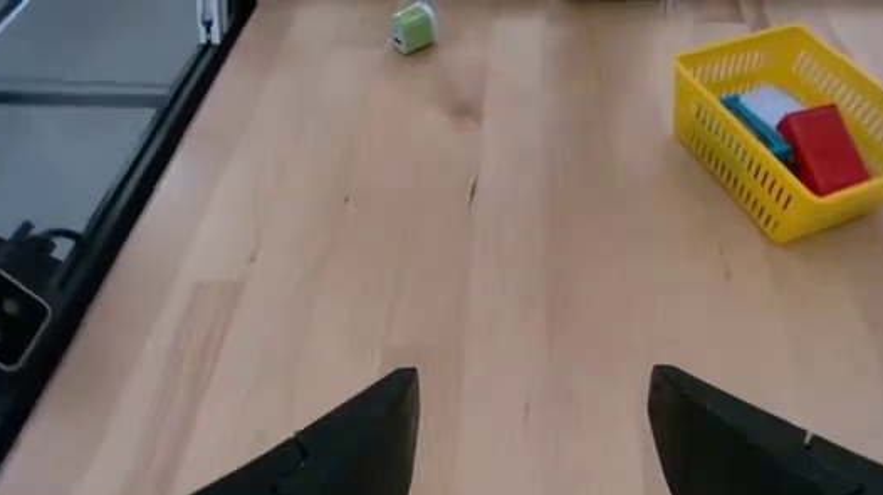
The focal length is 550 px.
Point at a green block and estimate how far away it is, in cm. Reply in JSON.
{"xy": [412, 27], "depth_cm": 46.3}
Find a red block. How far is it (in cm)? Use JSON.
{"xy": [825, 150], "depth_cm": 35.0}
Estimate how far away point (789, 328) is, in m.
0.317
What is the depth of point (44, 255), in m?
0.325
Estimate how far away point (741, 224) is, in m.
0.363
